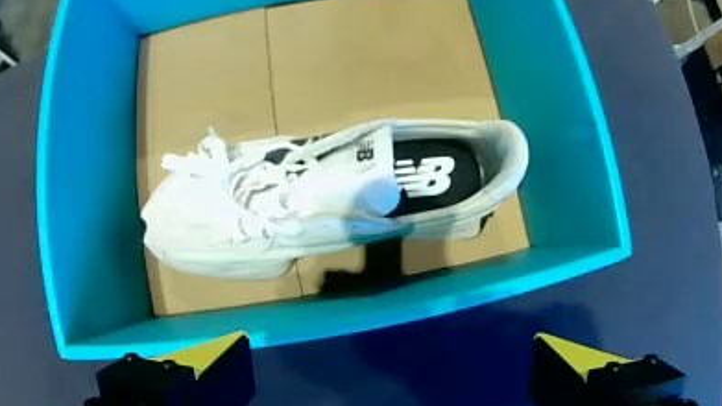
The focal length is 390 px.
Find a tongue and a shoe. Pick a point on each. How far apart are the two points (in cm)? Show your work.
Tongue: at (353, 179), depth ≈ 22.3 cm
Shoe: at (239, 211), depth ≈ 23.6 cm
Difference in the image plane ≈ 7.8 cm
Depth difference = 23.6 - 22.3 = 1.3 cm
Distance = sqrt(difference in the image plane^2 + depth difference^2) = sqrt(7.8^2 + 1.3^2) = 7.9 cm
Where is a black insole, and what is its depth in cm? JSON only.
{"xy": [438, 174], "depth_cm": 29.2}
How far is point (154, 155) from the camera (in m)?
0.314
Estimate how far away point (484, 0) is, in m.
0.340
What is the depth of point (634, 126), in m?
0.388
